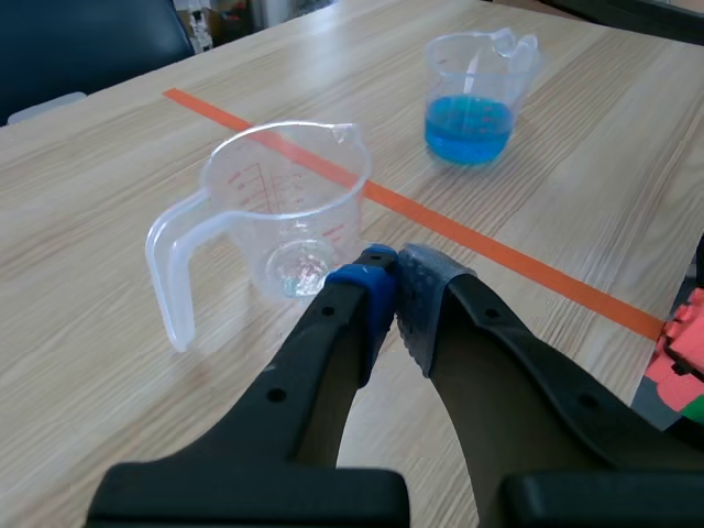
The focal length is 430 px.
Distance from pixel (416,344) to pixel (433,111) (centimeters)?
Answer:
Roughly 29.2 centimeters
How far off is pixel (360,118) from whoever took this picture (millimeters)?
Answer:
Roughly 453 millimeters
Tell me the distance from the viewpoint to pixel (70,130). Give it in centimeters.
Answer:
Roughly 43.8 centimeters
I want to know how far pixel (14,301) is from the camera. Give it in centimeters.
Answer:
Roughly 28.4 centimeters
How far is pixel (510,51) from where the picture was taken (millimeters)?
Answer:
Roughly 378 millimeters
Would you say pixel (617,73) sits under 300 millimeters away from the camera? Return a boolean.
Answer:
False
